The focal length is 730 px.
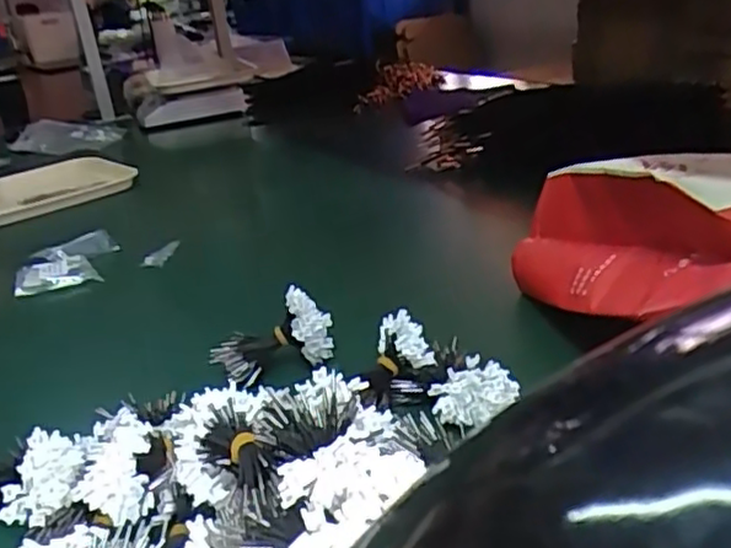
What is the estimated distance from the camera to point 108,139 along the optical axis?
1.534 meters

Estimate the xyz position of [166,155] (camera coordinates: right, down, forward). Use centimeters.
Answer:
(-44.5, -26.4, 162.2)

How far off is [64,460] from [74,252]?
0.493 meters

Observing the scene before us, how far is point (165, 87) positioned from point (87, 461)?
1233 millimetres

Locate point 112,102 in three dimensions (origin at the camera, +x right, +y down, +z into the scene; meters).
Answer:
(-0.664, -0.448, 1.900)

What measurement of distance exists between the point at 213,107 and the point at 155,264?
2.571 ft

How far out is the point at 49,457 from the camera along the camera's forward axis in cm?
42.4

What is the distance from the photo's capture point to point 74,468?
0.423 meters

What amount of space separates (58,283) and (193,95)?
32.47 inches

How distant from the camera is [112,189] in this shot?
1.199 meters

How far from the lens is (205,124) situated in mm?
1587

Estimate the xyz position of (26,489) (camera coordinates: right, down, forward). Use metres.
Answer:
(-0.194, 0.123, 0.413)

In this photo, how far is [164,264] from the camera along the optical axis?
2.805 ft

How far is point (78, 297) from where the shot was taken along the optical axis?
80.4 centimetres

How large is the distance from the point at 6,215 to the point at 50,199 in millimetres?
63

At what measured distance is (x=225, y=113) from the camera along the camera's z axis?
5.139ft

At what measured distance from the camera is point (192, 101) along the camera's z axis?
155.6 cm
